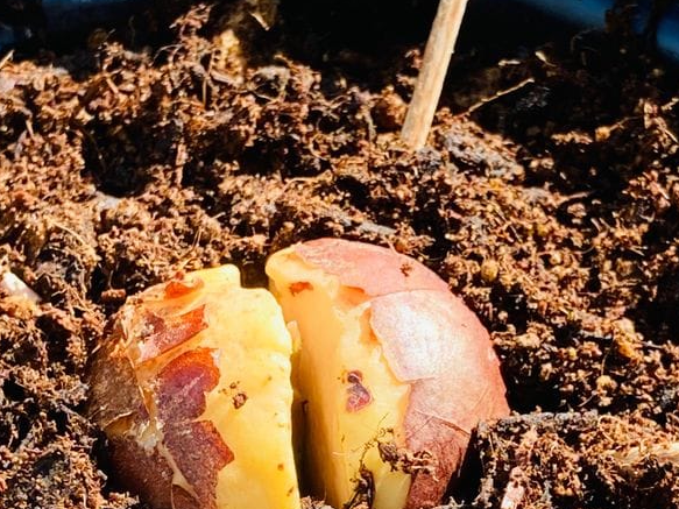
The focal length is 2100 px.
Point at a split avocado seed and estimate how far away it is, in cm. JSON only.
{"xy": [295, 390], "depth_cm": 23.3}
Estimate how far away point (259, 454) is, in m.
0.223
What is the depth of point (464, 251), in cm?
24.6
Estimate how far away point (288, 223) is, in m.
0.246
